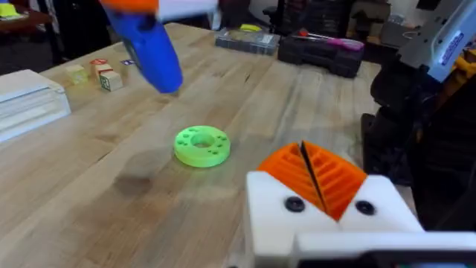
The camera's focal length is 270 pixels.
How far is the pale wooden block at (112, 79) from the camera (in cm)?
55.4
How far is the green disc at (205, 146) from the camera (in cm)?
41.5
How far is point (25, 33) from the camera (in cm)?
289.6
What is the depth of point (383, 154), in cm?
45.4
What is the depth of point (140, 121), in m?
0.49
